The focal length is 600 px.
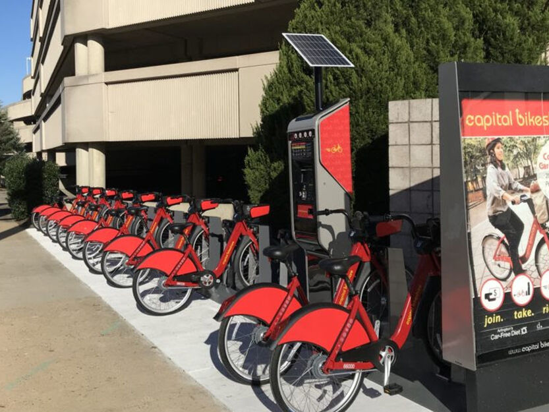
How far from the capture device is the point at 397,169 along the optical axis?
242 inches

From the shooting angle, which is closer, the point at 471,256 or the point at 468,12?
the point at 471,256

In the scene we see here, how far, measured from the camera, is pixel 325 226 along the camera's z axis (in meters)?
6.41

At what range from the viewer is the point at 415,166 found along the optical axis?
19.8 feet

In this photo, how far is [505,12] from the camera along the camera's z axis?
7.54 meters

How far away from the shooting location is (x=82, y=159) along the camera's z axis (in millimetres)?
15593

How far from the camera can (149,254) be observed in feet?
20.7

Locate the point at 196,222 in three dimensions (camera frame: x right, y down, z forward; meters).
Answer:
(-0.95, 0.20, 7.33)

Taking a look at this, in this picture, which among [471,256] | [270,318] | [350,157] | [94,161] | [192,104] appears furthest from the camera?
[94,161]

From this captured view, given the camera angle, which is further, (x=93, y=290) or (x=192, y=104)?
(x=192, y=104)

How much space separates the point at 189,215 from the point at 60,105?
43.1 ft

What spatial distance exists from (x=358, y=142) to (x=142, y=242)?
2936mm

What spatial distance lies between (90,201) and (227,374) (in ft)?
26.1

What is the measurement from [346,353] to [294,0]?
8906mm

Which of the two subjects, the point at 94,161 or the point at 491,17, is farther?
the point at 94,161

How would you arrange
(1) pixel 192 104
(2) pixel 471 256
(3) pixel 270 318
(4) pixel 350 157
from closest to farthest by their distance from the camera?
(2) pixel 471 256, (3) pixel 270 318, (4) pixel 350 157, (1) pixel 192 104

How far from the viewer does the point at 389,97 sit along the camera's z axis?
7.30 metres

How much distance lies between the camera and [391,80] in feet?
24.1

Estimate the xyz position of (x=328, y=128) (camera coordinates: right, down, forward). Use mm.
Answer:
(580, -834, 6389)

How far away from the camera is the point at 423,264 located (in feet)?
13.3

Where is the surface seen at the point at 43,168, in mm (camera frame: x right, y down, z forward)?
(-6592, -1071, 17070)

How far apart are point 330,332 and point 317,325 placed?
0.10 meters

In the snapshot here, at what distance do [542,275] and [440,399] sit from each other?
3.46 ft
